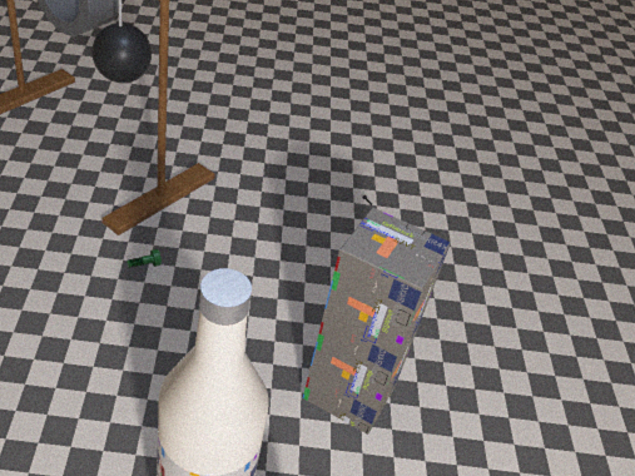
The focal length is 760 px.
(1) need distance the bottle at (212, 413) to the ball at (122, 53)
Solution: The distance from the bottle at (212, 413) to the ball at (122, 53) is 46.8 cm.
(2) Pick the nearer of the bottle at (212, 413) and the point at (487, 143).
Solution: Checking the bottle at (212, 413) against the point at (487, 143), the one with less depth is the bottle at (212, 413).
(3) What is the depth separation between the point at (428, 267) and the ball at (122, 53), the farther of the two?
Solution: Subtracting the depth of the point at (428, 267) from that of the ball at (122, 53) gives 18.8 cm.
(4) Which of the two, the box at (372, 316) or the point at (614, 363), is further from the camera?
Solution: Of the box at (372, 316) and the point at (614, 363), the more distant from the viewpoint is the point at (614, 363).
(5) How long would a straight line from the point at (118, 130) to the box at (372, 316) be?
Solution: The segment joining the point at (118, 130) and the box at (372, 316) has a length of 53.6 cm.
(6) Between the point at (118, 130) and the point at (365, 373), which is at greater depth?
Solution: Of the pair the point at (118, 130) and the point at (365, 373), the one farther out is the point at (118, 130).
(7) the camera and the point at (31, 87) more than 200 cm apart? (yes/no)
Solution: No
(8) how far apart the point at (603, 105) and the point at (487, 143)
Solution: As the crow flies, the point at (603, 105) to the point at (487, 143) is 24.9 cm.
